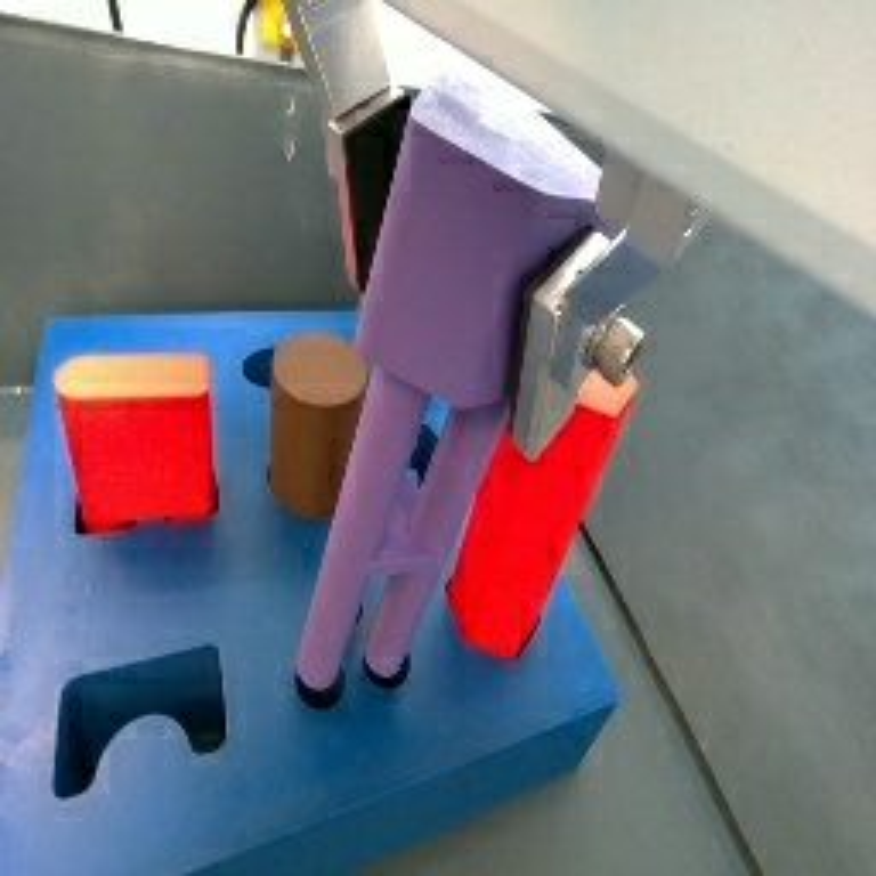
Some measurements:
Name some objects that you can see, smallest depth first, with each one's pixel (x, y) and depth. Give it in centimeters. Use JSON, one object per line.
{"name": "blue board with holes", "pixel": [155, 723], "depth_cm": 18.0}
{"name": "red block", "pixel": [525, 514], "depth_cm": 18.7}
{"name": "red block", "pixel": [138, 429], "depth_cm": 20.2}
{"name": "brown cylinder", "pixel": [316, 381], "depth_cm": 22.4}

